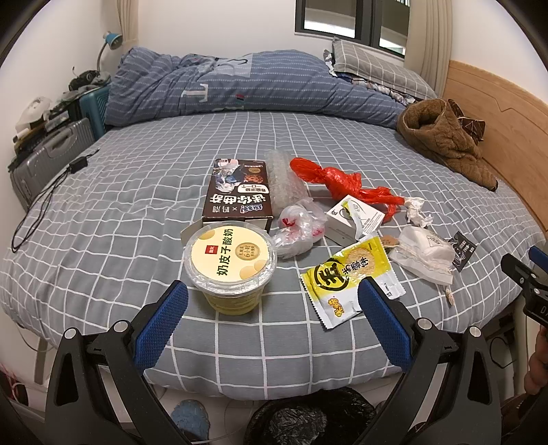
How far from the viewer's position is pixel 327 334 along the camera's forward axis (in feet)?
0.64

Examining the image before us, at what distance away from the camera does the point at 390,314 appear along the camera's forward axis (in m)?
0.07

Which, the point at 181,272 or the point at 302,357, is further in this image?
the point at 181,272

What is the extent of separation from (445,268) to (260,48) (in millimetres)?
1303

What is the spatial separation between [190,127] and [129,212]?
51.3 centimetres

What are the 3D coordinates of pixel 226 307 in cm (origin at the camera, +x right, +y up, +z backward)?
(-4.3, -7.9, -18.8)

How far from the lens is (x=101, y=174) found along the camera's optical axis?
42.6 cm

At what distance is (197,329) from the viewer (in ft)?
0.62

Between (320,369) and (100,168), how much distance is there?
0.69 metres

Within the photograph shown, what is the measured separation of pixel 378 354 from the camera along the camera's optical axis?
183 millimetres

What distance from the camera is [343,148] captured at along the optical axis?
1.896 feet

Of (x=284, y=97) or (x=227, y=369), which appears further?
(x=284, y=97)

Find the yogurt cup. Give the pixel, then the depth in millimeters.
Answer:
[230, 269], 174 millimeters

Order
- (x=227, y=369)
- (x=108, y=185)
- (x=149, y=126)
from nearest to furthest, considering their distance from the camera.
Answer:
(x=227, y=369) < (x=108, y=185) < (x=149, y=126)

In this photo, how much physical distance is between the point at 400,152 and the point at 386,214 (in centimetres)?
45.2

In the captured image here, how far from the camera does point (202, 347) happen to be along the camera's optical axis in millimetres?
180

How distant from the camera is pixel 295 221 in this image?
26.2cm

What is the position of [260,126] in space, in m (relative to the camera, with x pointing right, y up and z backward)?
(-0.041, 0.347, -0.689)

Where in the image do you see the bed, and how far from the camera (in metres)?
[144, 178], 0.397 metres
